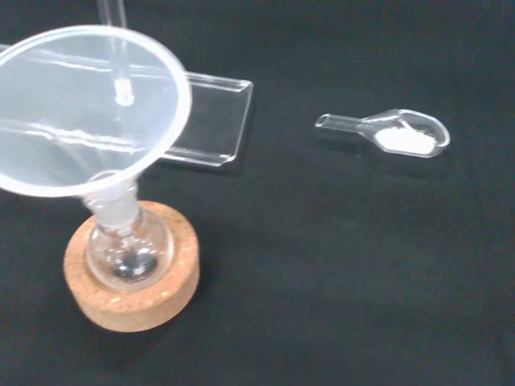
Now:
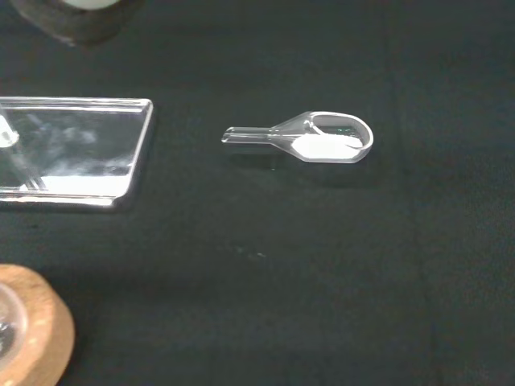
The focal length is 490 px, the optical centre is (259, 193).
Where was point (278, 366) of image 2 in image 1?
[368, 311]
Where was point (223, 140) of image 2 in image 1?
[317, 124]
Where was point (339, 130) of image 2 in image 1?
[419, 128]
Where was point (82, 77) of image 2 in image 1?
[187, 55]
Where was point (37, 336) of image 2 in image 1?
[184, 260]
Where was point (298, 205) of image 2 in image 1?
[380, 187]
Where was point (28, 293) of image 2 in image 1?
[173, 226]
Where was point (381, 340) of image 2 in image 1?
[451, 301]
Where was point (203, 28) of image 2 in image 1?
[292, 26]
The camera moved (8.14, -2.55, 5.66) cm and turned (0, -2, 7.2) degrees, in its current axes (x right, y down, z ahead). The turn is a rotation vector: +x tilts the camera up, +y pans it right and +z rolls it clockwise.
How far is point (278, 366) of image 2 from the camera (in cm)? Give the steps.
Match in image 1: (368, 311)
Lens distortion: small
With the camera's turn undone = (368, 311) rotated by (0, 2, -7.2) degrees = (400, 296)
Parallax in x = 400 - 278 = 122 px
Pixels from centre = 400 - 259 = 141 px
Depth = (focal length * move right - pixels from centre * move ahead) / parallax = (490 * 8.14 - 141 * 5.66) / 122 = (3988.6 - 798.06) / 122 = 3190.54 / 122 = 26.2 cm
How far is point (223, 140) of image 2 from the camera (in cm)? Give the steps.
Match in image 1: (317, 124)
Lens distortion: small
With the camera's turn undone = (317, 124) rotated by (0, 2, -7.2) degrees = (325, 116)
Parallax in x = 325 - 223 = 102 px
Pixels from centre = 325 - 259 = 66 px
Depth = (focal length * move right - pixels from centre * move ahead) / parallax = (490 * 8.14 - 66 * 5.66) / 102 = (3988.6 - 373.56) / 102 = 3615.04 / 102 = 35.4 cm
